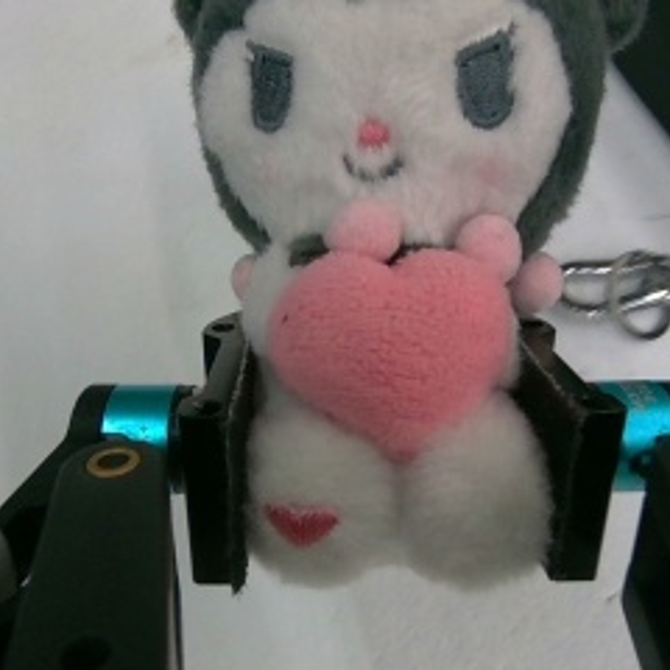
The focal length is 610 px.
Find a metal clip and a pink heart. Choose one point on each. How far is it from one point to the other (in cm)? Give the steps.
Metal clip: pixel (651, 274), depth ≈ 20.2 cm
Pink heart: pixel (389, 333), depth ≈ 7.3 cm
Gap in the image plane ≈ 10.7 cm
Depth gap = 20.2 - 7.3 = 12.9 cm
Total distance = √(gap in the image plane² + depth gap²) = √(10.7² + 12.9²) = 16.8 cm
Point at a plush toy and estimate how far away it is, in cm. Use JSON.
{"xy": [397, 113], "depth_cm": 7.7}
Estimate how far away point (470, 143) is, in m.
0.079
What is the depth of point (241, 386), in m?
0.081
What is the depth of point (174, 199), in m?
0.230
